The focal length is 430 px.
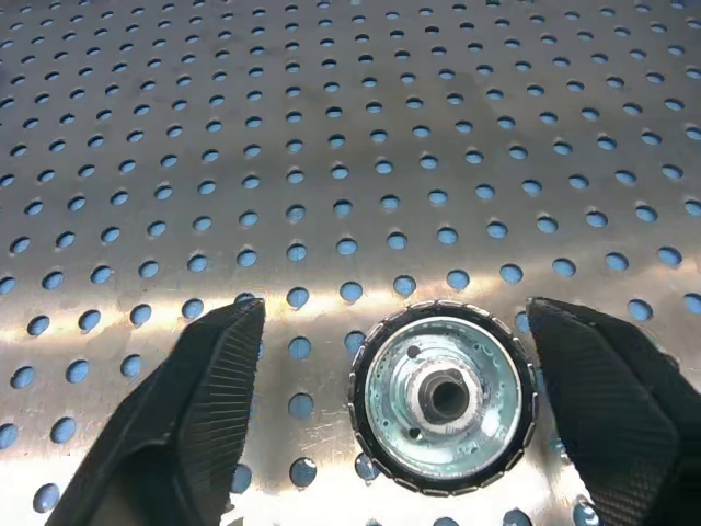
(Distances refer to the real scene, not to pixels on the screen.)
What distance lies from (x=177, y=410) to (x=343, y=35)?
206 millimetres

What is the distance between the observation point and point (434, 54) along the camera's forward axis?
0.671 feet

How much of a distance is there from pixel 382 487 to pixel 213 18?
0.793 ft

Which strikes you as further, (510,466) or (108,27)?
(108,27)

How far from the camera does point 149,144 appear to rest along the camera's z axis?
0.186m

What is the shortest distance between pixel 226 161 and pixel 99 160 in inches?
2.22

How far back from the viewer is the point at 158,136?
7.43 inches

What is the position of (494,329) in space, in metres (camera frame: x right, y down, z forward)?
(0.042, 0.018, 0.121)

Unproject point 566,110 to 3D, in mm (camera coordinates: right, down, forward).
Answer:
(94, -64, 182)

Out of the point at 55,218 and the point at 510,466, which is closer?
the point at 510,466

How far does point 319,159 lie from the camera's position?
17.4 cm

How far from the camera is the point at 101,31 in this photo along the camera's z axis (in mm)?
241

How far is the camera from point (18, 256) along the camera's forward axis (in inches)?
6.27

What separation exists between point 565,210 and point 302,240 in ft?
0.312

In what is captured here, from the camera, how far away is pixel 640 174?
16.2 centimetres

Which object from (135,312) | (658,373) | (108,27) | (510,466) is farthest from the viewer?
(108,27)

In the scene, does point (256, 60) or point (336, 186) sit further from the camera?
point (256, 60)

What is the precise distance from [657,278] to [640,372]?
3.67 inches

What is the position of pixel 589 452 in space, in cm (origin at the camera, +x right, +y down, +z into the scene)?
(4.4, 3.4, 7.7)

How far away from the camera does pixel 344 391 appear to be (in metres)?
0.126

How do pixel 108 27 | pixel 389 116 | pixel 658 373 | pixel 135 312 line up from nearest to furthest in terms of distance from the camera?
1. pixel 658 373
2. pixel 135 312
3. pixel 389 116
4. pixel 108 27

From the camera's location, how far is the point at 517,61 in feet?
0.654

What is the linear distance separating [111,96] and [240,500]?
7.44 inches
